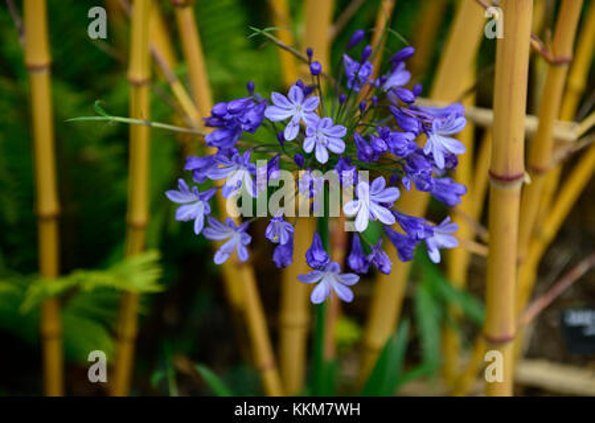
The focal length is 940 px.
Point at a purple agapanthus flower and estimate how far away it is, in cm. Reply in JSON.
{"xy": [329, 283], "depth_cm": 61.5}
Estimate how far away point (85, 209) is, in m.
0.964
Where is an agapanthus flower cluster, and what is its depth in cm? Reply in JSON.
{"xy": [317, 150], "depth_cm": 58.7}
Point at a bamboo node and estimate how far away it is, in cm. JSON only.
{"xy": [507, 180], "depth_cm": 65.5}
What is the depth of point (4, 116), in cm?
96.0
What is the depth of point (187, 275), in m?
1.124
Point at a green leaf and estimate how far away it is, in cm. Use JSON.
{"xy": [107, 278], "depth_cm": 77.9}
